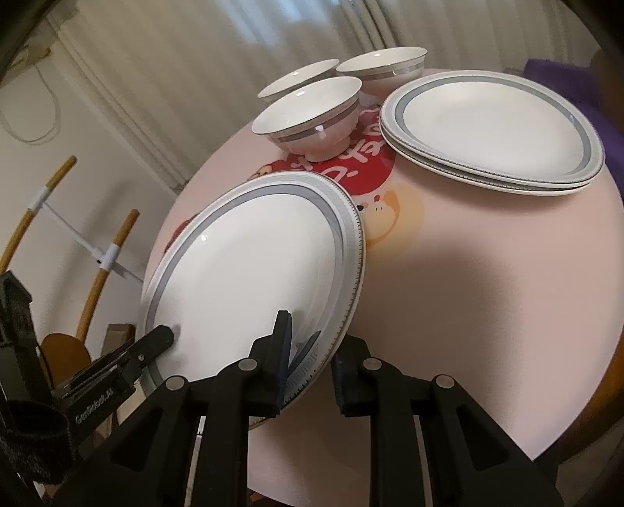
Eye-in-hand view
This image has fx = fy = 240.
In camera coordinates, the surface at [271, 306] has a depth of 5.7 inches.
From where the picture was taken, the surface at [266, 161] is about 11.1 inches away.
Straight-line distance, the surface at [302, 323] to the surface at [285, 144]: 5.9 inches.
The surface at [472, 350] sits 3.3 inches from the camera.
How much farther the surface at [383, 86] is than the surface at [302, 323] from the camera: 2.9 inches.
